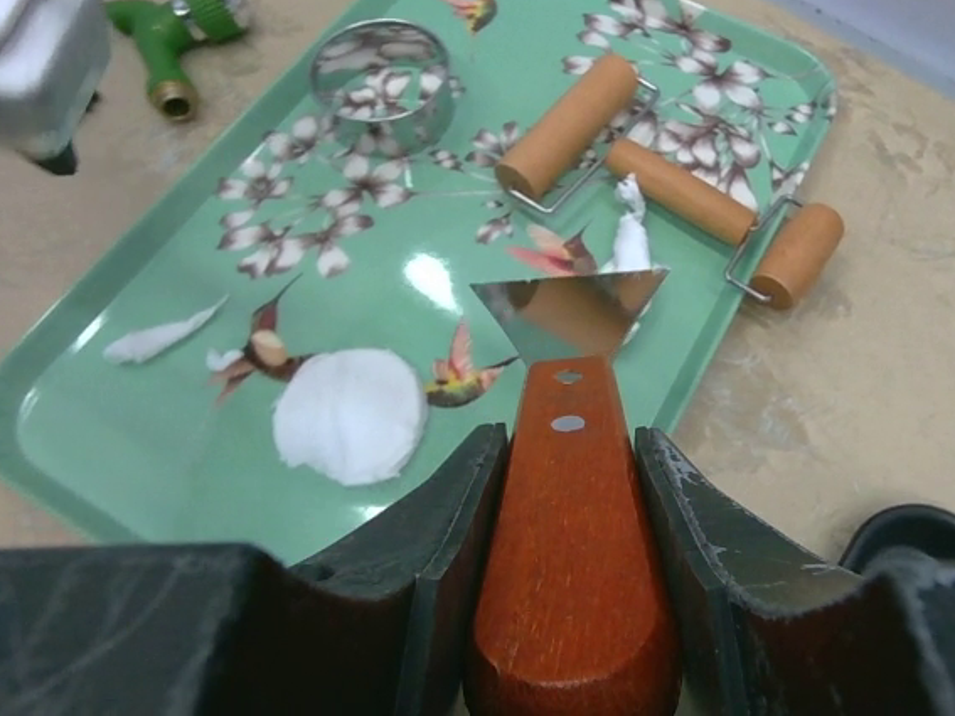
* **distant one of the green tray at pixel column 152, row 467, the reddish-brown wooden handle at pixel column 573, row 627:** green tray
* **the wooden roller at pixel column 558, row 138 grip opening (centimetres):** 3
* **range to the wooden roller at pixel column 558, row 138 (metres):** 0.42
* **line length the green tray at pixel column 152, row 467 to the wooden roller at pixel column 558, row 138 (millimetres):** 270
